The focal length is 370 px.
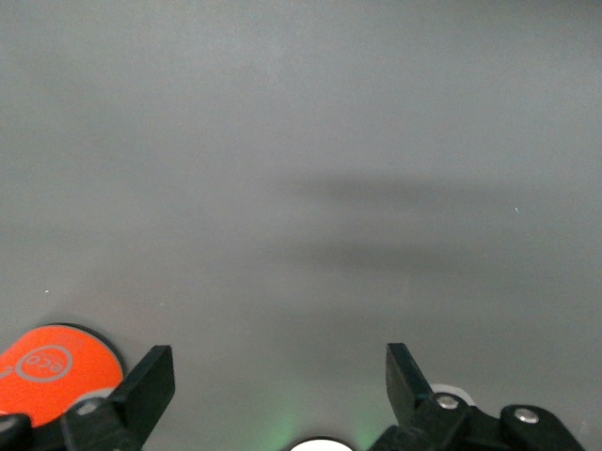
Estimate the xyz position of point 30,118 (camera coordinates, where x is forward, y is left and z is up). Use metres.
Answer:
(0.484, 0.366, 0.149)

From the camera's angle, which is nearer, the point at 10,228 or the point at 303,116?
the point at 303,116

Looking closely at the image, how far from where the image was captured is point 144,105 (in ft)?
1.556

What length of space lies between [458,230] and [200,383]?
1.619ft

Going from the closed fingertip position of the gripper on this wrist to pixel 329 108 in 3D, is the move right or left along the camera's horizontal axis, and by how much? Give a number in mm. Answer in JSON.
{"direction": "right", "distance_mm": 43}

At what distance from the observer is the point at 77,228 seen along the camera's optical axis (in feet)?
1.763

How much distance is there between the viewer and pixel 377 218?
518mm

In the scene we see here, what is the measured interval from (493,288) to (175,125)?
51.7cm

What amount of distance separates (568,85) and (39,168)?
71.0 centimetres

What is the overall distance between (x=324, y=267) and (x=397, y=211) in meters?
0.134

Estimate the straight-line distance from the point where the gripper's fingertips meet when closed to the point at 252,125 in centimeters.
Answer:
37.7

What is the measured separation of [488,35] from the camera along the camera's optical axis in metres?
0.435

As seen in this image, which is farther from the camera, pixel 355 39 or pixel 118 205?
pixel 118 205

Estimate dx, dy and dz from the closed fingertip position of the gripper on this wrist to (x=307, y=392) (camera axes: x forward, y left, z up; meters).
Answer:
(0.465, -0.016, -0.220)

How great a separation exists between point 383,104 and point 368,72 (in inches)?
1.72

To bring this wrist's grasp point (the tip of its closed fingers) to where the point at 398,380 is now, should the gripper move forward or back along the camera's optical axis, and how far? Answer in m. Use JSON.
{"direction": "back", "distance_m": 0.033}

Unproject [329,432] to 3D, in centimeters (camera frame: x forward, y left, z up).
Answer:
(66.0, -4.7, -37.0)

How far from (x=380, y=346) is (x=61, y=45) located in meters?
0.617

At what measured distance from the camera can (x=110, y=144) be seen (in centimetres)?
49.3

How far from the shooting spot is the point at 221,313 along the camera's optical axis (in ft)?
1.902

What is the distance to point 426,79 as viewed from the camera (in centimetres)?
45.4

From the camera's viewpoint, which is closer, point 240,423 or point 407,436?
point 407,436

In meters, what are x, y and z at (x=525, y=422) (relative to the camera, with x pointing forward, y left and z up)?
(0.093, -0.057, -0.050)

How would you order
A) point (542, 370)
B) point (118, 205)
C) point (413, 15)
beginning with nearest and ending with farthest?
1. point (413, 15)
2. point (118, 205)
3. point (542, 370)

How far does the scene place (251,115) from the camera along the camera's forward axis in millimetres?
475

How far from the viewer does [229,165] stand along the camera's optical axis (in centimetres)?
49.9

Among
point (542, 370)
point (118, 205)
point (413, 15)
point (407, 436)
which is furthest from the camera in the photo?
point (542, 370)
